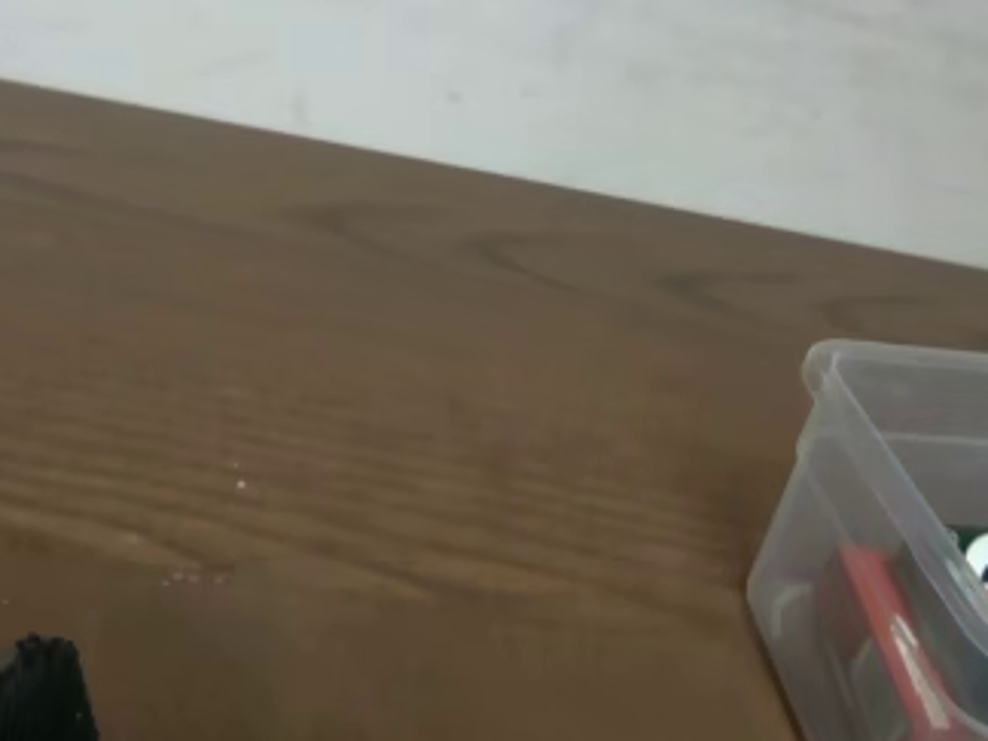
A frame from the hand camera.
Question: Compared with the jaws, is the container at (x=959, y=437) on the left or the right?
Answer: Right

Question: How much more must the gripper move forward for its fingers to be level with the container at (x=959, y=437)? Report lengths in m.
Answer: 0.223 metres

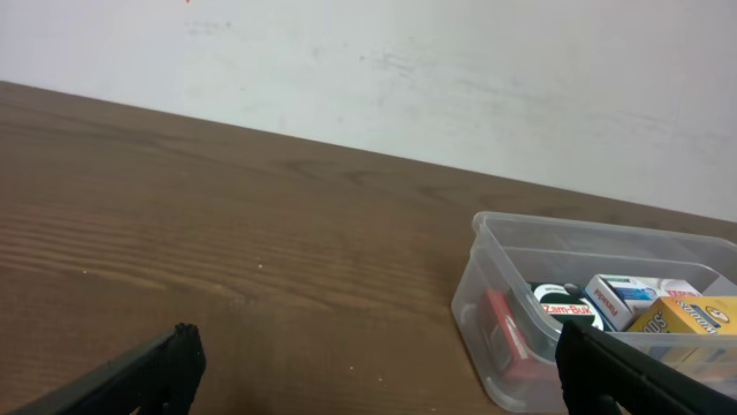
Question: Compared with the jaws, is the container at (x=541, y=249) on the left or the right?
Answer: Right

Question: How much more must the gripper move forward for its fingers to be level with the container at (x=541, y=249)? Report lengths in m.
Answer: 0.226 metres

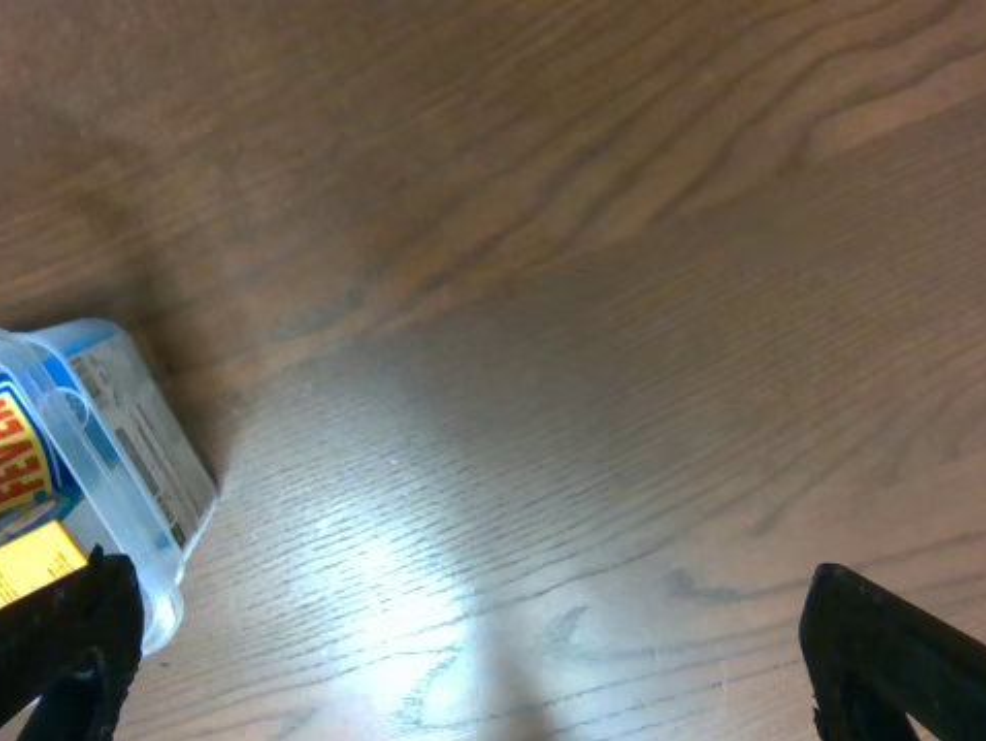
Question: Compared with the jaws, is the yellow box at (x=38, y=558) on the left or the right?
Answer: Left

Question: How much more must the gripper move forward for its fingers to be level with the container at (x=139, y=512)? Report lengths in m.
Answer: 0.143 metres

